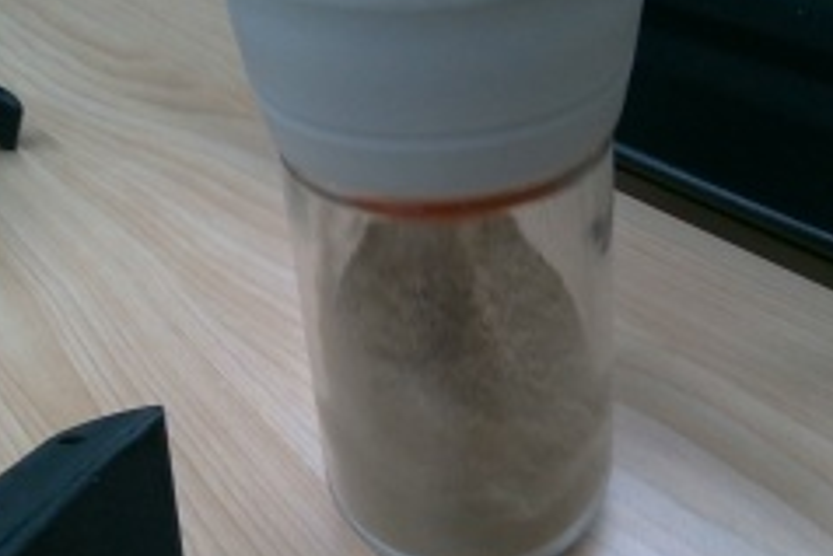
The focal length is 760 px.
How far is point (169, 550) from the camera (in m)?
0.092
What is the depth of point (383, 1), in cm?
10.2
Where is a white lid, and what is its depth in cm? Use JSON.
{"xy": [435, 68], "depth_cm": 10.8}
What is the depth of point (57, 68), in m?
0.393
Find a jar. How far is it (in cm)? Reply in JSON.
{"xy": [453, 284], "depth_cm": 13.4}
